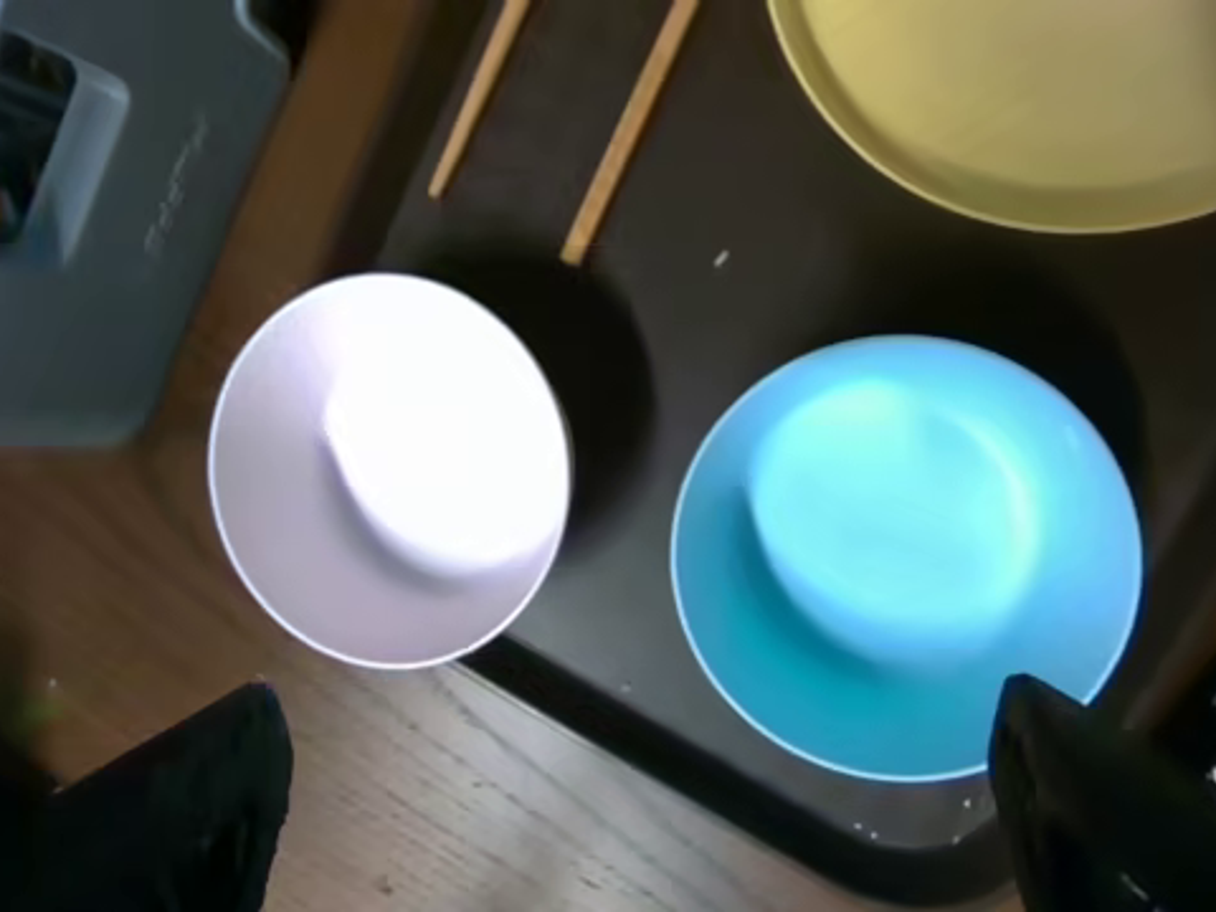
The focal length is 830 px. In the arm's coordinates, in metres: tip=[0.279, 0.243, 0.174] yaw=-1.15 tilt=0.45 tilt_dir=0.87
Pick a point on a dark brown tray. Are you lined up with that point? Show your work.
Dark brown tray: at (1191, 325)
Where the gripper would land: (734, 555)
Error right in the image ≈ 0.131 m
Error up in the image ≈ 0.071 m
Image right, in the arm's axes = (cos(yaw), sin(yaw)) = (cos(-1.15), sin(-1.15)) = (0.408, -0.913)
Image up, in the arm's axes = (-sin(yaw), cos(yaw)) = (0.913, 0.408)
Move = error right × image right + error up × image up = 0.131 × (0.408, -0.913) + 0.071 × (0.913, 0.408) = (0.118, -0.091) m
Target = tip + move = (0.279, 0.243) + (0.118, -0.091) = (0.397, 0.152) m
Length of the move = √(0.118² + (-0.091)²) = 0.149 m
Lined up (within 0.02 m)? 0.149 ≥ 0.02, so no
